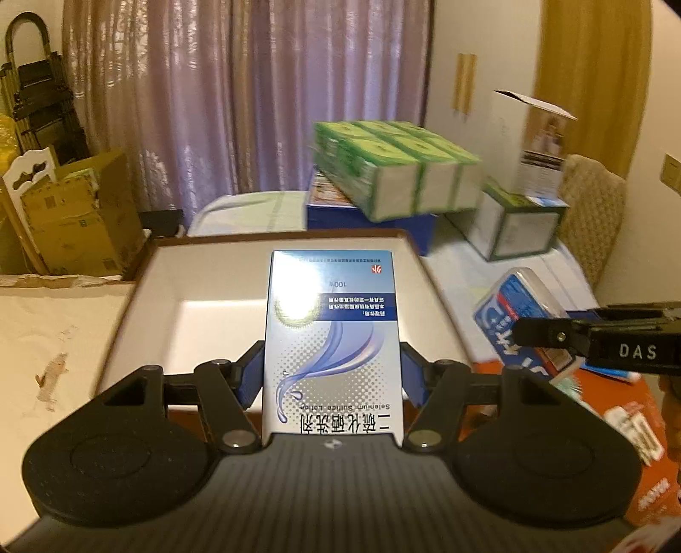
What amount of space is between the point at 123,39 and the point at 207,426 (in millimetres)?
1778

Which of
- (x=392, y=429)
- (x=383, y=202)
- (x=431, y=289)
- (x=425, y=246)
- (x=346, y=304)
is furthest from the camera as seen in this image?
(x=425, y=246)

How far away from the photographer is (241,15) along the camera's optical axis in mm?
982

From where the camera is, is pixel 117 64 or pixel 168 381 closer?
pixel 168 381

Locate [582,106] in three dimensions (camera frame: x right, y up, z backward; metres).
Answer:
(0.673, 0.437, -0.568)

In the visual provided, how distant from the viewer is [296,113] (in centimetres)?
137.4

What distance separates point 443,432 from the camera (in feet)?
0.20

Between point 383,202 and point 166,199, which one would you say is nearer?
point 383,202

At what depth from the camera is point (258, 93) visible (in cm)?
126.7

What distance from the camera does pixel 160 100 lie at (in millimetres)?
1234

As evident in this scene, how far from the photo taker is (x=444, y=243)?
615 mm

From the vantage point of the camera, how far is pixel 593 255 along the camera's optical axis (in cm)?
76.9

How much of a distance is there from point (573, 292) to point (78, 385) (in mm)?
1159

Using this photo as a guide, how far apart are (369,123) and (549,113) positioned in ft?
1.23

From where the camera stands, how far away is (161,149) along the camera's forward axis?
1408mm

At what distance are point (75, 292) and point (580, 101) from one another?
5.430 feet

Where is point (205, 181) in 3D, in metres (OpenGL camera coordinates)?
(-0.676, 0.464, -1.550)

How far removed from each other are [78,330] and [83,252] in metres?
0.34

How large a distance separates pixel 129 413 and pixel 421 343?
1.170 feet

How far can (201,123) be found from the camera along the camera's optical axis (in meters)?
1.36

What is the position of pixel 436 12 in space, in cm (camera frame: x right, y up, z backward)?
(45.4, 112.5, -99.5)

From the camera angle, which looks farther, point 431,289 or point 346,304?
point 431,289

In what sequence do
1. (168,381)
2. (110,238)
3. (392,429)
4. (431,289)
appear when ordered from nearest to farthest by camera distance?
(168,381) < (392,429) < (431,289) < (110,238)
